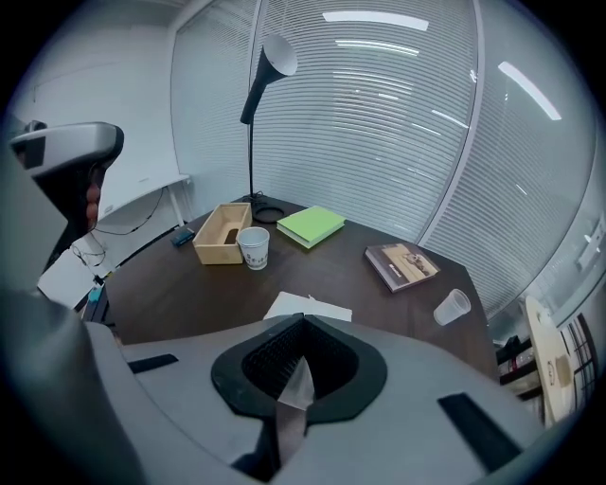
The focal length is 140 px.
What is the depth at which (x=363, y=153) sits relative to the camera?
536 millimetres

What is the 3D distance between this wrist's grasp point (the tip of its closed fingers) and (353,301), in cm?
25.7

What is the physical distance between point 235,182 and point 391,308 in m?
1.11

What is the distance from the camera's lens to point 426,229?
57.1 centimetres

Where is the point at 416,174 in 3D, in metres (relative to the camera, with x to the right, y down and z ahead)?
(0.475, -0.294, 0.483)

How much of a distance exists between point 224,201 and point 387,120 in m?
1.19

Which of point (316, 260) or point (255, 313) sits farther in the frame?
point (316, 260)

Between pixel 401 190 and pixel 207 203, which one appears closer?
pixel 401 190

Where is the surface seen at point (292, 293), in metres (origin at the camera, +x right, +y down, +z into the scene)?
(-0.029, 0.115, 0.321)

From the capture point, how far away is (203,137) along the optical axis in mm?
790

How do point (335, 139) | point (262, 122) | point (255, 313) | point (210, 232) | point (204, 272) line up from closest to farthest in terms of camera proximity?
point (255, 313) → point (204, 272) → point (210, 232) → point (335, 139) → point (262, 122)

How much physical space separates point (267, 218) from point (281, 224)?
0.10 m

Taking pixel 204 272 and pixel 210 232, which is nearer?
pixel 204 272

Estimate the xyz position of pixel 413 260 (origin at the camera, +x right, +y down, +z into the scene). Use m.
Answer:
(0.363, 0.054, 0.408)

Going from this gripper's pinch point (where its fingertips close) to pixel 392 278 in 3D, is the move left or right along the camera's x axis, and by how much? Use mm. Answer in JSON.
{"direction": "right", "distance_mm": 246}

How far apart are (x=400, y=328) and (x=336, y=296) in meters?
0.17

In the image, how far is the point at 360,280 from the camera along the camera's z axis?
0.37m

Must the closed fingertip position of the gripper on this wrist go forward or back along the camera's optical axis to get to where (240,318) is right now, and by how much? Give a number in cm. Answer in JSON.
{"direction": "forward", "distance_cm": 15.2}

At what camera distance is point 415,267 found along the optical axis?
0.38 metres

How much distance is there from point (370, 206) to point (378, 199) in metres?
0.05

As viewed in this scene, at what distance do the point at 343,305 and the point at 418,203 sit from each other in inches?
23.26

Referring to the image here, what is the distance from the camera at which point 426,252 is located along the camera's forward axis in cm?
50.6

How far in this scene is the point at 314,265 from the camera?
1.294 ft

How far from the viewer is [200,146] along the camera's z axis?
0.84 meters

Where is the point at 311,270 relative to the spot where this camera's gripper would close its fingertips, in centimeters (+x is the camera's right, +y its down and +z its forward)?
(2.7, 1.9, 27.4)

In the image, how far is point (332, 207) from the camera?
739mm

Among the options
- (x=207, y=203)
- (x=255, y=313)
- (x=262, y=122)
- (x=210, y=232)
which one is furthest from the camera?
(x=207, y=203)
